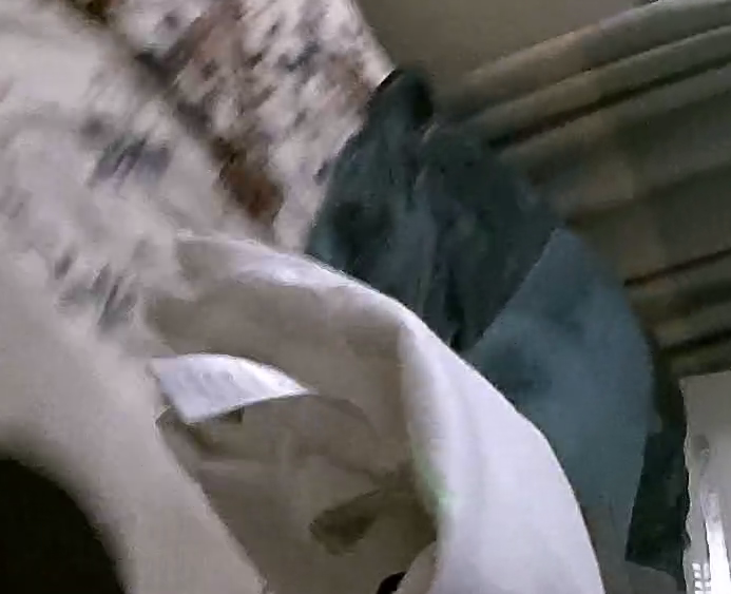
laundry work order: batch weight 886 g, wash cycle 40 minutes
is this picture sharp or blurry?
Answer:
blurry
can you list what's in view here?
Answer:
there's a white piece of fabric with a tag, some speckled patterned fabric, a dark teal cloth and a brownish striped surface behind them.
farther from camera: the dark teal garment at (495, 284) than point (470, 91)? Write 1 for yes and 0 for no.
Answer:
0
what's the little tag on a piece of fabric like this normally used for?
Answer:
it usually shows things like the brand, size or care instructions.
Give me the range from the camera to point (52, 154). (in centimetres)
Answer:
54.2
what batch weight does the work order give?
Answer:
886 g
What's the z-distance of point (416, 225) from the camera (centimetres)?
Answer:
86.7
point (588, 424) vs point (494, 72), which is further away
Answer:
point (494, 72)
